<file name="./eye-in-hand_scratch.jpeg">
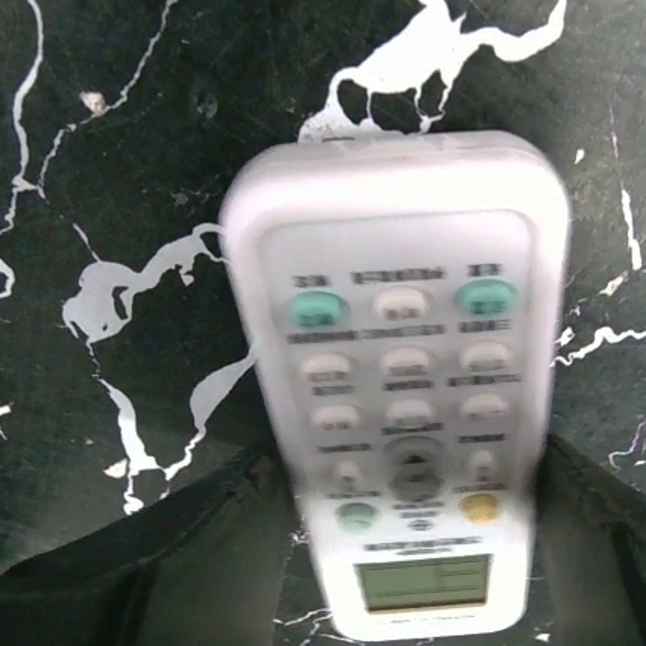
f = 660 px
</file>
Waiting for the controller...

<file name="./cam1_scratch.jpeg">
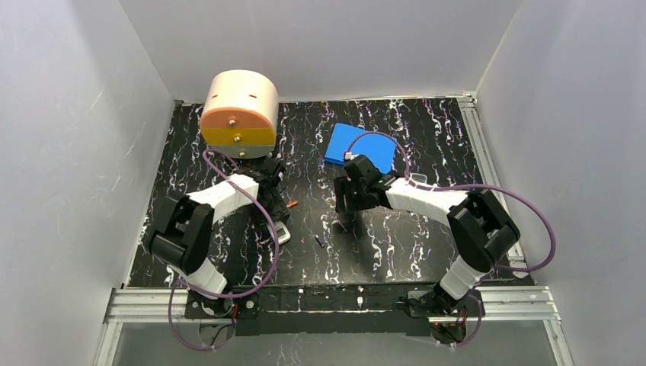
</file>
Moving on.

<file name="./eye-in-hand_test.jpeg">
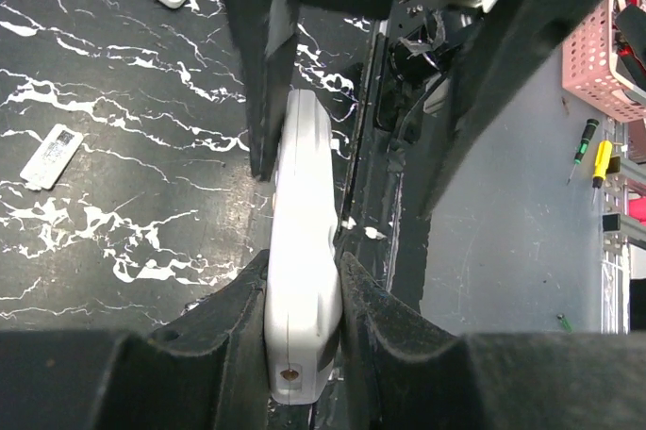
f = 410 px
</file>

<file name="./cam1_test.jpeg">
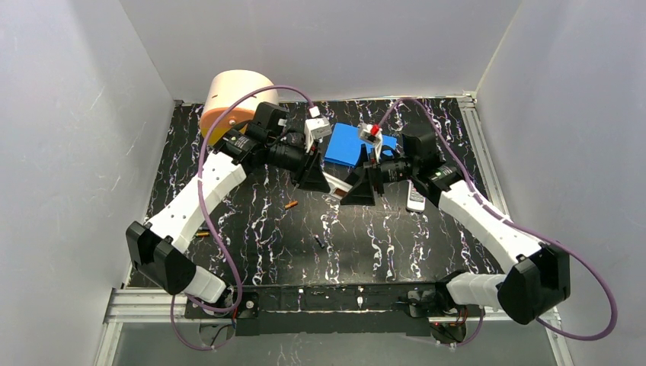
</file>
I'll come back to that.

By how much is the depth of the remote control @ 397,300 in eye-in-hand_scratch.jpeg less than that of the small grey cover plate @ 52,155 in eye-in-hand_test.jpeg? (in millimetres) 242
